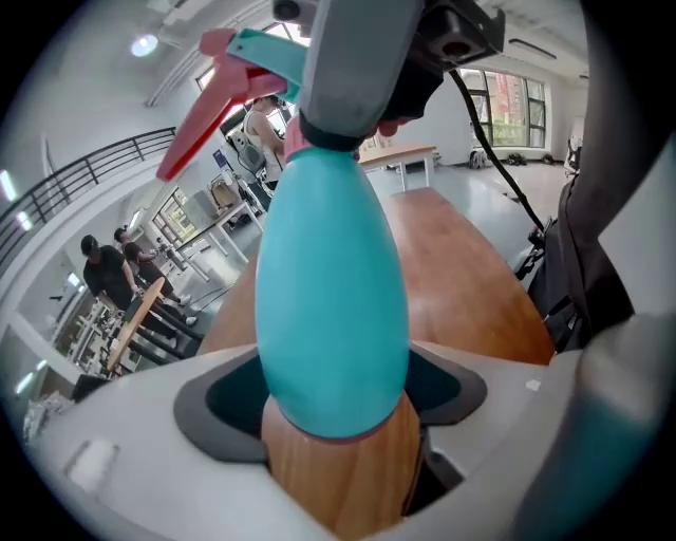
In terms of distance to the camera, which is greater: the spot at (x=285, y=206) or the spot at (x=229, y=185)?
the spot at (x=229, y=185)
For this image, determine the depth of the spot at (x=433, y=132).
about 245.3 centimetres
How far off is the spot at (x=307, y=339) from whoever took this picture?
about 6.4 centimetres
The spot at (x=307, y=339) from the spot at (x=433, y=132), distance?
about 420.6 centimetres
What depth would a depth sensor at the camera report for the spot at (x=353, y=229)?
about 6.9 centimetres
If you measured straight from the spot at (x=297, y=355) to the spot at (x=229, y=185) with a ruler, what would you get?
about 484.3 centimetres
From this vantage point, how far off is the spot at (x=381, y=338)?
about 6.9 centimetres
